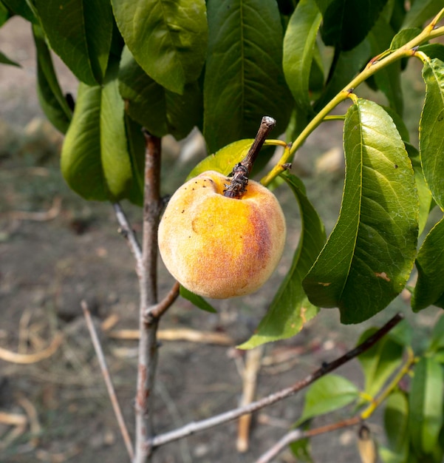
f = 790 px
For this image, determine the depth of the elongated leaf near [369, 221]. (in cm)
I'd say 35.5 cm.
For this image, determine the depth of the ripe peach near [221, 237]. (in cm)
I'd say 35.6 cm.
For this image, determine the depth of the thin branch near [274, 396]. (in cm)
I'd say 48.9 cm.
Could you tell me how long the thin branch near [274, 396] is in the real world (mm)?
Approximately 171 mm.
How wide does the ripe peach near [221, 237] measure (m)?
It measures about 0.057 m.
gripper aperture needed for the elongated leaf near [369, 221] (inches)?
That'd be about 1.4 in.
